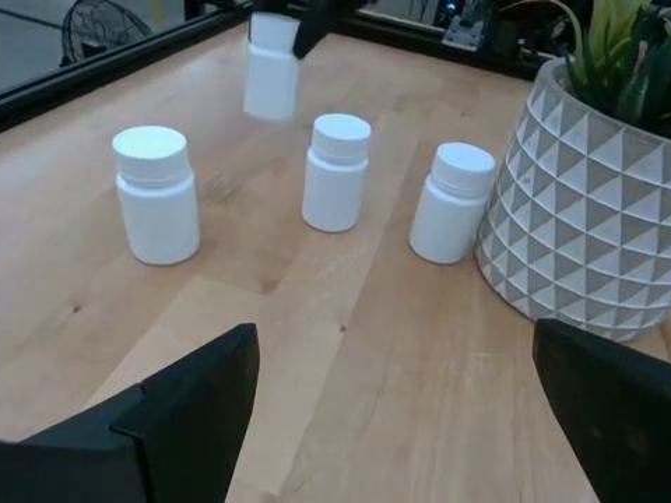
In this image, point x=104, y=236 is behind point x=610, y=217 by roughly 0.067 meters.
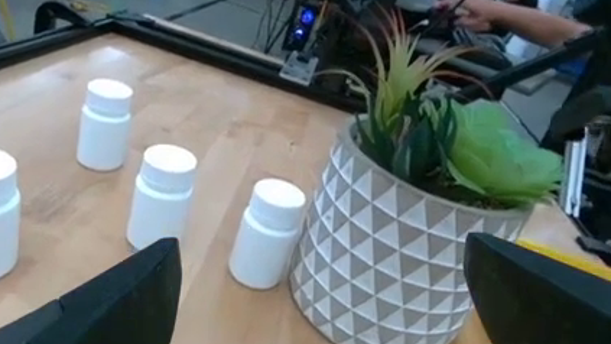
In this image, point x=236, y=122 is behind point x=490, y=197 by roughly 0.314 meters.
